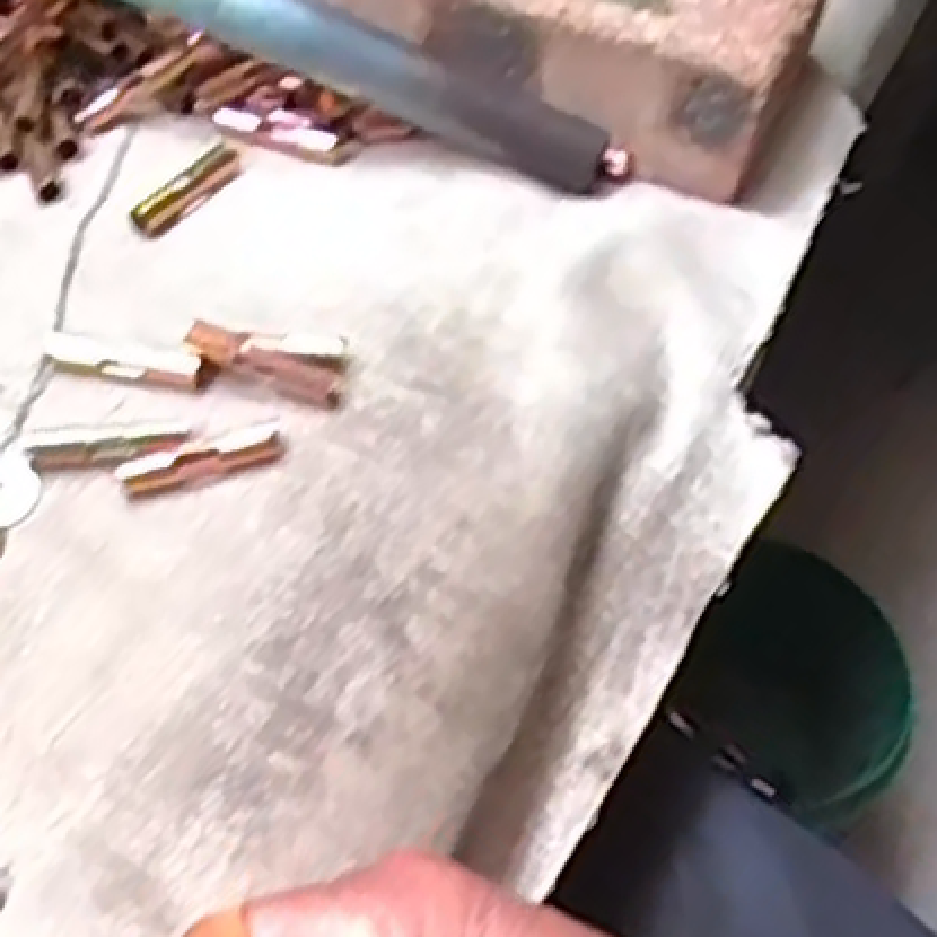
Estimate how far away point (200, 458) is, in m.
0.38
